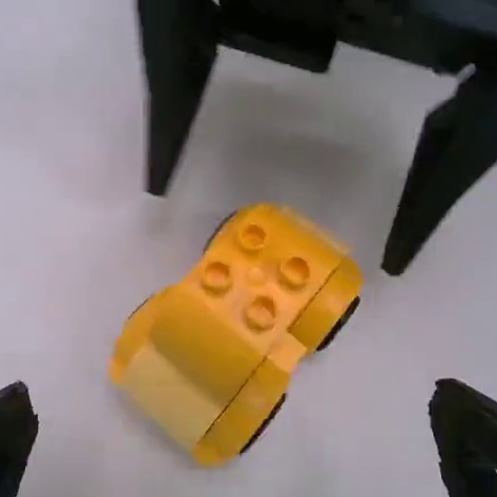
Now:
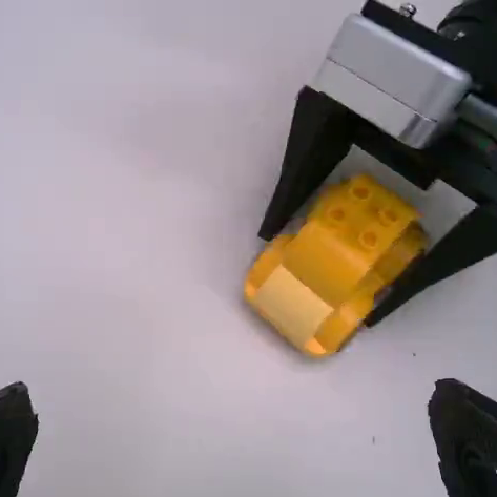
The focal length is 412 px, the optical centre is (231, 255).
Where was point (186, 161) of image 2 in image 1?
[3, 216]
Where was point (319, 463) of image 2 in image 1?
out of view
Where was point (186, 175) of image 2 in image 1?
[4, 237]
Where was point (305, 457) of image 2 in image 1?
out of view
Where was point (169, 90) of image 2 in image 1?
out of view
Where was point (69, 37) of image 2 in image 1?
out of view
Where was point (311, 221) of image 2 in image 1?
moved
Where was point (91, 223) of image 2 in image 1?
out of view
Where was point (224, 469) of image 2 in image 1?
out of view
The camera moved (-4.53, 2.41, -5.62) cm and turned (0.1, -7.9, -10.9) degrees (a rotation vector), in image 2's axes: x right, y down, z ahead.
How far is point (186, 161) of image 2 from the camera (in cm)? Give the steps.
In image 1: (3, 216)
Lens distortion: small
Without the rotation = (3, 216) rotated by (-0.1, 7.9, 10.9) degrees = (83, 184)
Shift in x = 83 - 186 = -103 px
Pixels from centre = 83 - 231 = -148 px
Depth = (focal length * move right - pixels from centre * move ahead) / shift = (412 * (-4.53) - (-148) * (-5.62)) / (-103) = (-1866.36 - 831.76) / (-103) = -2698.12 / (-103) = 26.2 cm
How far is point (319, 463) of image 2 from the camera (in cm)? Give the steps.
In image 1: out of view, so can't triangulate
Depth: about 18.8 cm
